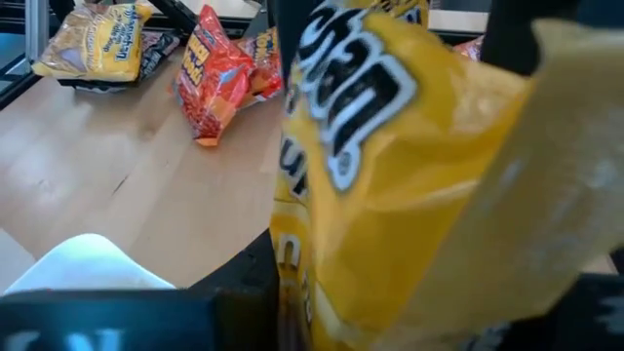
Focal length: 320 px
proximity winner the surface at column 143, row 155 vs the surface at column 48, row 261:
The surface at column 48, row 261
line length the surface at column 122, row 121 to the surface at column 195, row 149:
4.7 inches
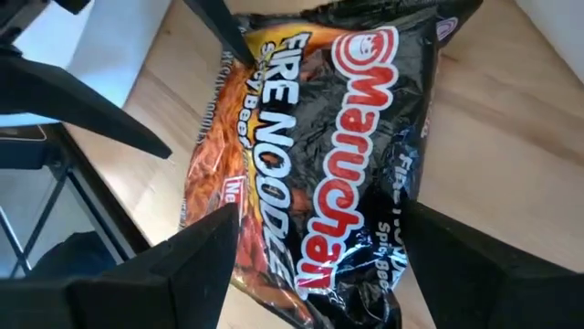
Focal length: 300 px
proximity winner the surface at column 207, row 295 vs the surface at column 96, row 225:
The surface at column 207, row 295
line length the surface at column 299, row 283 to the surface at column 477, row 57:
4.4 inches
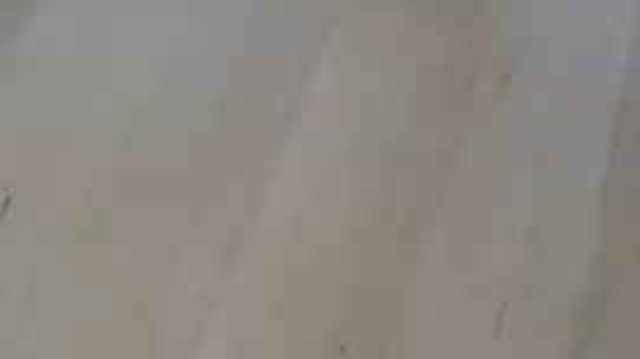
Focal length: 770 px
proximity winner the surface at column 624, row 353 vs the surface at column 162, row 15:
The surface at column 624, row 353
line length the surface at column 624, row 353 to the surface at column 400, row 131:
3.6 inches
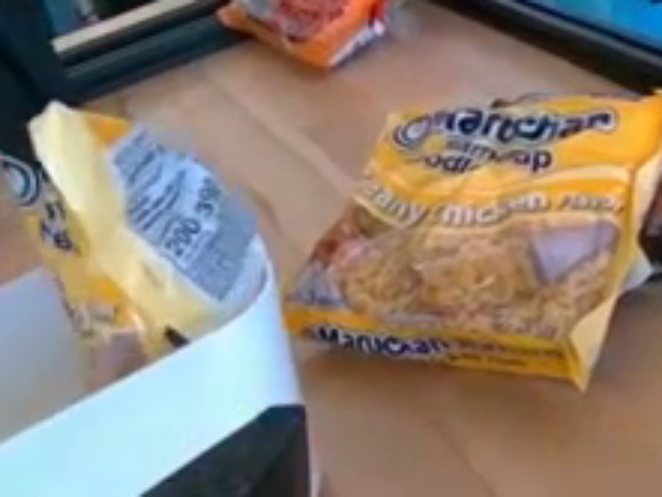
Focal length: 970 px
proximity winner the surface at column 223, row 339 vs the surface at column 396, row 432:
The surface at column 223, row 339
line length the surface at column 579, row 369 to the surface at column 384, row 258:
3.6 inches
